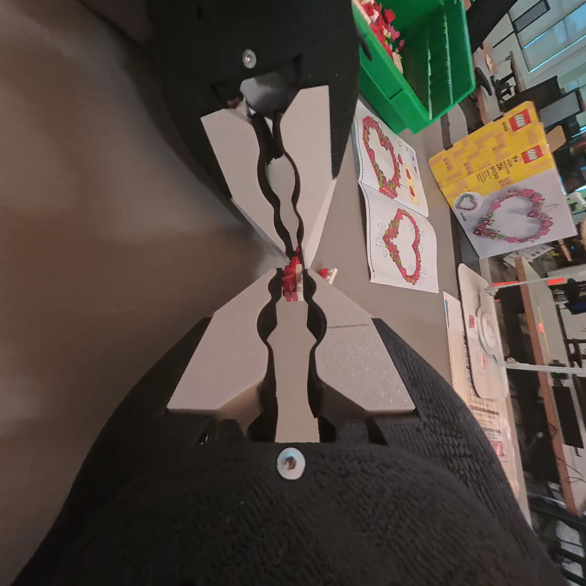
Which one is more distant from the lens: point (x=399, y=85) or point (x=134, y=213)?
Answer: point (x=399, y=85)
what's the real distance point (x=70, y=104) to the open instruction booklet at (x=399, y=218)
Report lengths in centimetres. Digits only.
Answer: 32.2
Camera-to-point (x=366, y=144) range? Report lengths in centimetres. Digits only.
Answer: 31.7
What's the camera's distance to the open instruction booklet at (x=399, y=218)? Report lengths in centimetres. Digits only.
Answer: 32.2
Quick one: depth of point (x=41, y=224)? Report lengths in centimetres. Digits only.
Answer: 11.7
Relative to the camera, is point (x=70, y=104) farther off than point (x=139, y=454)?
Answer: yes
